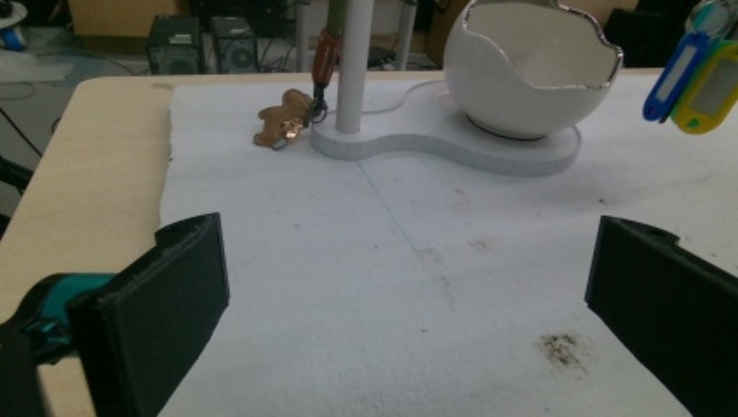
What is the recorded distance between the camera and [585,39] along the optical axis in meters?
0.324

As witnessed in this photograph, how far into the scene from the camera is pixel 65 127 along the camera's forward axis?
317 mm

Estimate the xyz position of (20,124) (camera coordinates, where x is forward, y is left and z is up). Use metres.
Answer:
(1.439, 1.339, 0.324)

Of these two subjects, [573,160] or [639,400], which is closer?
[639,400]

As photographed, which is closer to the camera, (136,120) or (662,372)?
(662,372)

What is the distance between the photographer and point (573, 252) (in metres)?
0.239

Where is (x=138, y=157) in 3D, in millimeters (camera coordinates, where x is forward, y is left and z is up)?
(296, 182, 41)

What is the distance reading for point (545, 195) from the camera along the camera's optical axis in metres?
0.286

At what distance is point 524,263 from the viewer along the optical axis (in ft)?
0.743

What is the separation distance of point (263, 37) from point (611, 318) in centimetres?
264.1

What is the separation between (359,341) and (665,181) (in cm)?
31.5

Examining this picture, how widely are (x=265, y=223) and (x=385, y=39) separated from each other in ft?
7.706

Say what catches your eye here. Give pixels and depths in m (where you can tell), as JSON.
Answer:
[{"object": "white bowl", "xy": [531, 70]}, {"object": "yellow tag", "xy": [714, 92]}, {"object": "brown gingerbread keychain", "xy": [284, 122], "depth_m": 0.297}, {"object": "blue tag", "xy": [676, 79]}]

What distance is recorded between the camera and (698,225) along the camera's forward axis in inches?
11.04

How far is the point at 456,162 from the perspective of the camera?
0.308 metres

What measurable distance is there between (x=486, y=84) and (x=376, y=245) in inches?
6.18

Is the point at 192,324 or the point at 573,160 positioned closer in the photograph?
the point at 192,324

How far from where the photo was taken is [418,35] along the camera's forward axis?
2.626 metres
